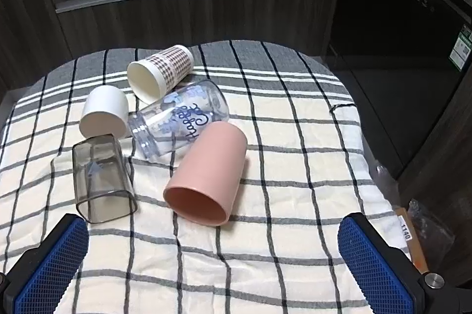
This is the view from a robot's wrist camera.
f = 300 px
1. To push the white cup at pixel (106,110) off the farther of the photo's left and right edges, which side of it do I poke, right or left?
left
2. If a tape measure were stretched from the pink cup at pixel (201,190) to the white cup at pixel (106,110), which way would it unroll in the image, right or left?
left
